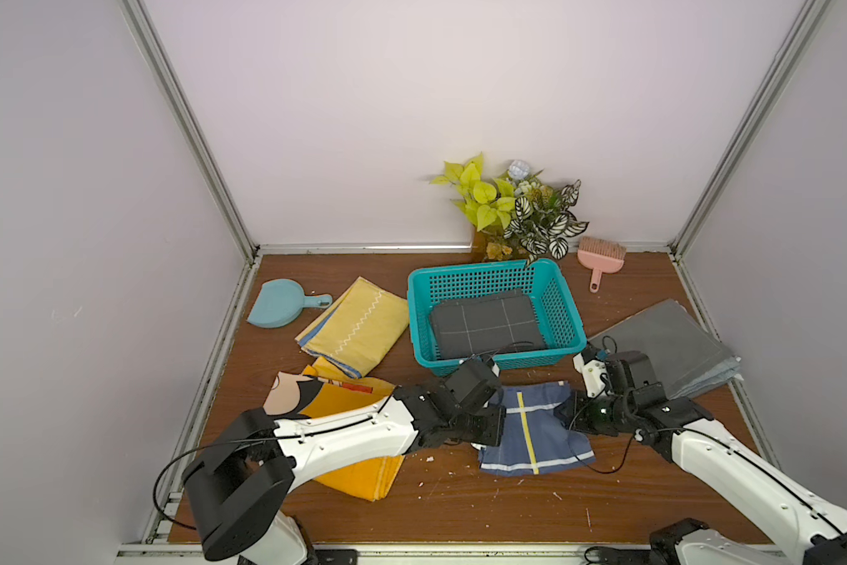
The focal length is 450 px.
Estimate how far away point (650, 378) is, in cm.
66.2
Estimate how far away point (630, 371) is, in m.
0.66
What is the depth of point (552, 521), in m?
0.80
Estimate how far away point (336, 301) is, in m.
1.11
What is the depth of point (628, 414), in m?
0.64
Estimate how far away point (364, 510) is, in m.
0.82
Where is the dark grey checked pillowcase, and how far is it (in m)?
(503, 321), 1.062 m
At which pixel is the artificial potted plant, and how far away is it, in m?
(505, 229), 0.926 m
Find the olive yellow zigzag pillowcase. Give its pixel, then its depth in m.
(352, 333), 1.051 m
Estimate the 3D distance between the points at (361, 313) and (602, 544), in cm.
67.6
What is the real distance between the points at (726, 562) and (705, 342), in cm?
56.4
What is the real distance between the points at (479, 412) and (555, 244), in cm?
42.5
